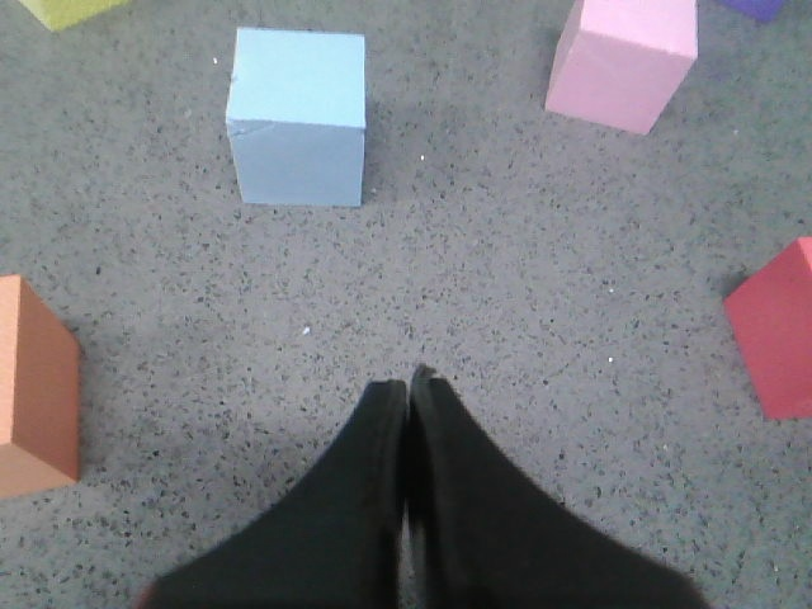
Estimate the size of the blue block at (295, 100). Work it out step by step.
Physical size ~ 8.0 cm
Opposite edges: (293, 203), (298, 31)
Size in the image = sqrt((298 - 293)**2 + (203 - 31)**2) = 172 px
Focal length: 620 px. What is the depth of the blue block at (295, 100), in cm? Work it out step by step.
Depth = focal length * physical size / size in the image = 620 * 8.0 / 172 = 28.8 cm
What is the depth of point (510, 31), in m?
0.405
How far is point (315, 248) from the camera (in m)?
0.305
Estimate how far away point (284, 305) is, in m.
0.287
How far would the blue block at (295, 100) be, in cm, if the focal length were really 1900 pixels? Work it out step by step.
Depth = focal length * physical size / size in the image = 1900 * 8.0 / 172 = 88.4 cm
